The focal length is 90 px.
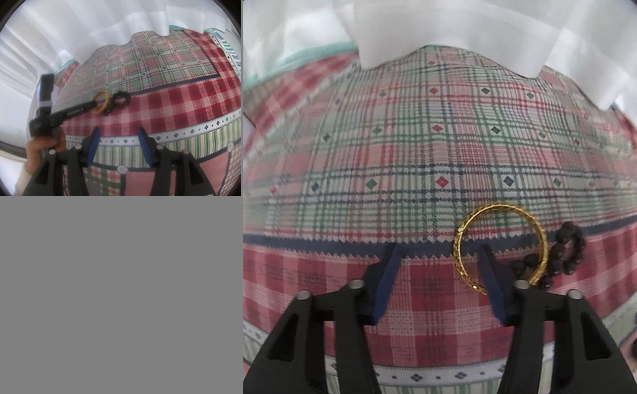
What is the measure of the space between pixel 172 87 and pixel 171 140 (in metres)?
0.104

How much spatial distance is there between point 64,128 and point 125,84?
0.259 metres

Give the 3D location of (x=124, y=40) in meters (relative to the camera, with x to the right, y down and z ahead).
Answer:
(0.021, -0.221, 0.267)

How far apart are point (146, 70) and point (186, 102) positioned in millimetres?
120

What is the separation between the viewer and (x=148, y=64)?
8.30 inches

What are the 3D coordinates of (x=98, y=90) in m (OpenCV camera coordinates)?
(-0.058, -0.039, 0.261)

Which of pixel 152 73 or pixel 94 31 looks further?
pixel 94 31

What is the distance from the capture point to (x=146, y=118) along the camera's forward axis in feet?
0.567

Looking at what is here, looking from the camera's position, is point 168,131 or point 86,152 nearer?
point 86,152

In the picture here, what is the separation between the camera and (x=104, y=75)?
273mm

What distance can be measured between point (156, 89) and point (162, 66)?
6.5 centimetres

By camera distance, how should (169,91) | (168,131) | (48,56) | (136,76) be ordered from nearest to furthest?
(168,131) < (169,91) < (136,76) < (48,56)

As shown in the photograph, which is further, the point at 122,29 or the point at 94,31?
the point at 94,31

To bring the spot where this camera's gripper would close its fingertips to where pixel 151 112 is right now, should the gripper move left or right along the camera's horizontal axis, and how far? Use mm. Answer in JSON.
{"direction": "right", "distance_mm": 62}

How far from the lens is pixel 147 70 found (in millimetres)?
208

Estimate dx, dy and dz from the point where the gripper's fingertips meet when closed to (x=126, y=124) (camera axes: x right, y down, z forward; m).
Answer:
(0.014, 0.007, 0.060)

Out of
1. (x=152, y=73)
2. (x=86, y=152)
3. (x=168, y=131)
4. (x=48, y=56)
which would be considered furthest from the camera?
(x=48, y=56)

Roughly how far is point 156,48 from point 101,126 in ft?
0.859

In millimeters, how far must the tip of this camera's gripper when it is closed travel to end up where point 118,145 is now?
72

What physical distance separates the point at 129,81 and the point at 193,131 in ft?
0.592

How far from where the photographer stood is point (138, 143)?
16.3 cm

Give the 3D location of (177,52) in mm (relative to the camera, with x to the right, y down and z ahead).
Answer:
(155, -136, 181)

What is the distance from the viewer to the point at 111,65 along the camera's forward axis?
0.274 metres

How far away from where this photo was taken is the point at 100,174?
171 millimetres

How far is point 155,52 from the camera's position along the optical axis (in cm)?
21.2

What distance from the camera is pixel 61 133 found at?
0.129m

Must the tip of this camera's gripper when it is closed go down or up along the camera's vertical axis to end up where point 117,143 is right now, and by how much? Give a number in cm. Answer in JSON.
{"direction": "down", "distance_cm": 4.6}
